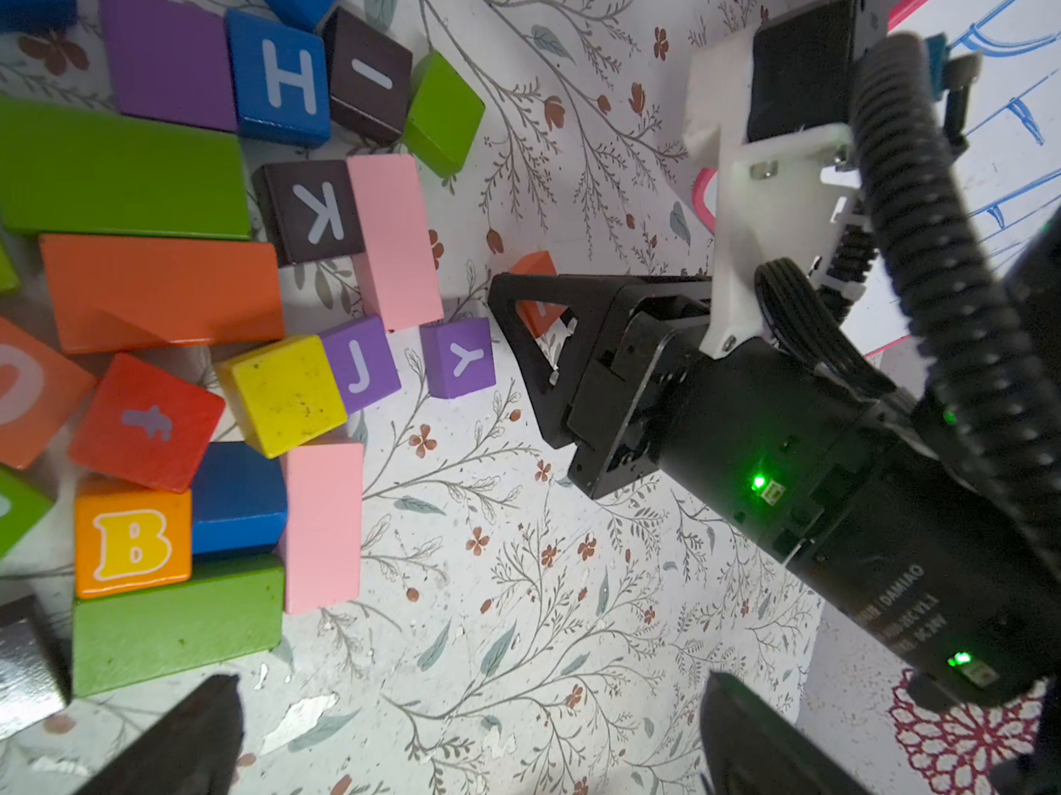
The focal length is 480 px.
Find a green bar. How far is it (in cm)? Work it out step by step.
Pixel: (148, 634)
Edge pixels: (167, 586), (188, 669)
Apparent size = sqrt((188 - 167)**2 + (669 - 586)**2) = 86 px
True size ~ 2.9 cm
Distance = focal length * true size / apparent size = 480 * 2.9 / 86 = 16.2 cm
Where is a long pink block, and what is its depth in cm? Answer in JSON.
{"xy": [398, 282], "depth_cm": 19.0}
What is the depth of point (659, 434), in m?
0.17
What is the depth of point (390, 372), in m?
0.19
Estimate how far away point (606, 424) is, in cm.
16.1
